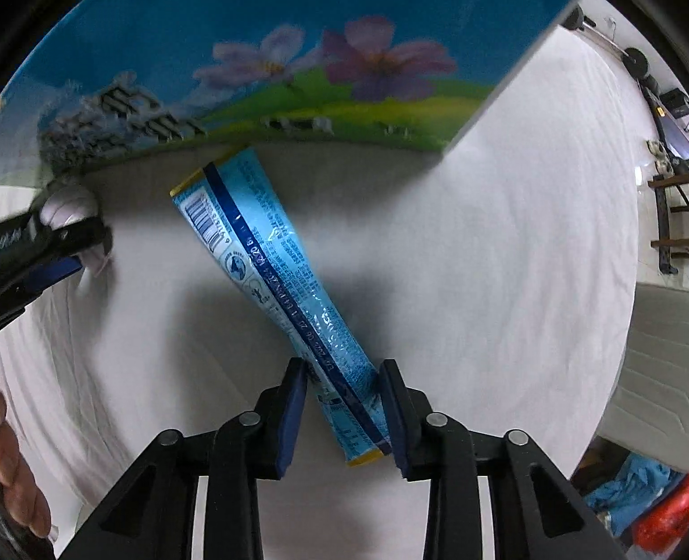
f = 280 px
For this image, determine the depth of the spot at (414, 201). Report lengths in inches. 5.3 inches
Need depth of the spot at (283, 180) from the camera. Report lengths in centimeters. 13.7 centimeters
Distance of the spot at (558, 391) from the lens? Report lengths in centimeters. 13.6 centimeters
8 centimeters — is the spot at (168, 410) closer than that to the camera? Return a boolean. false
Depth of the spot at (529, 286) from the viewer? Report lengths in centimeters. 13.5 centimeters
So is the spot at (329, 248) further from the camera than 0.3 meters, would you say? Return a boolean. false
